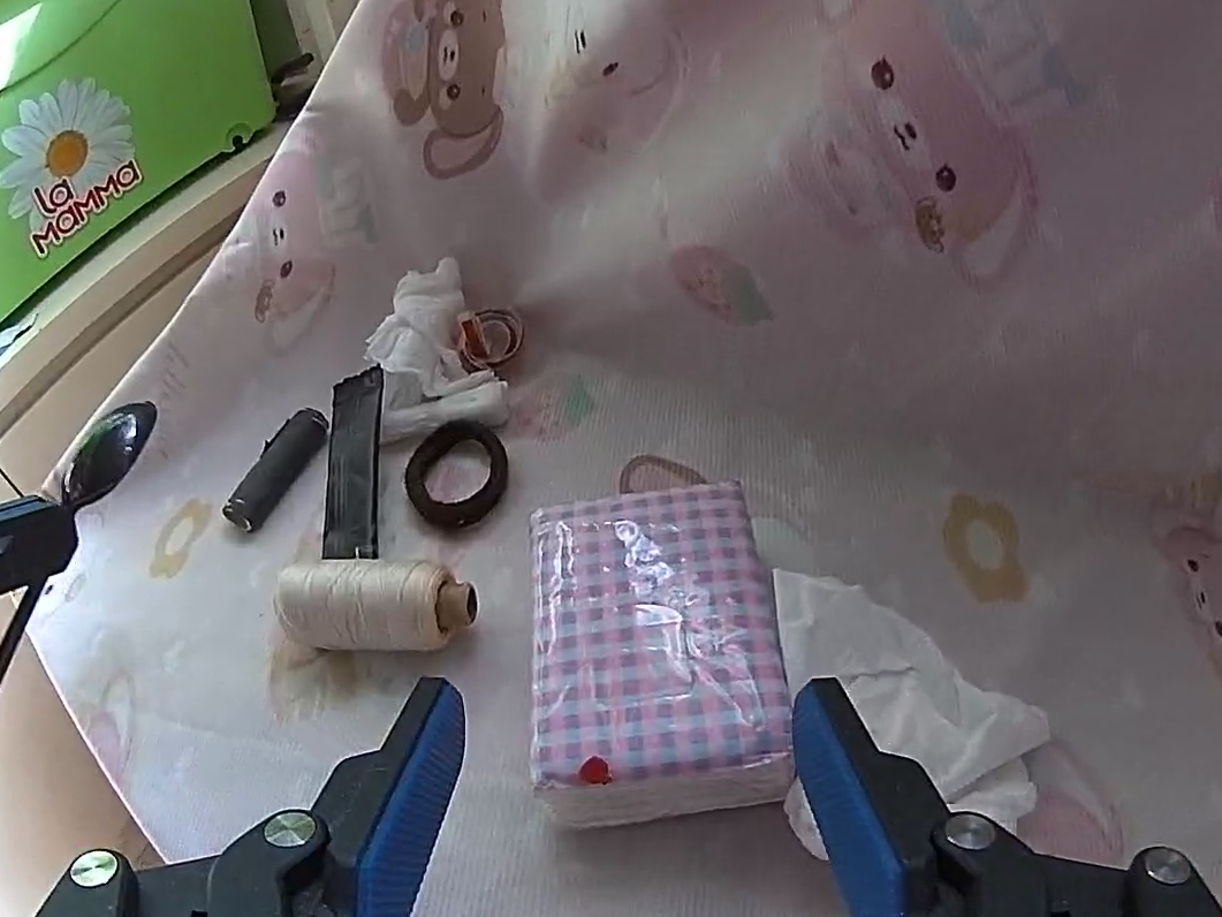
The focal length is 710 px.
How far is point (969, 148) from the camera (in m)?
0.133
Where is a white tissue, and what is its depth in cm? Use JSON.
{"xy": [970, 733], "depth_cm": 13.1}
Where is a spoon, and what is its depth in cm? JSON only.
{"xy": [112, 442], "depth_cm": 15.3}
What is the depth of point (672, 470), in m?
0.211
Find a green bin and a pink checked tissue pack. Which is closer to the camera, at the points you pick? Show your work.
Green bin: pixel (138, 52), depth ≈ 34.6 cm
Pink checked tissue pack: pixel (657, 639), depth ≈ 14.0 cm
Depths: 14.0 < 34.6
Answer: pink checked tissue pack
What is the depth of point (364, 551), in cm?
19.7
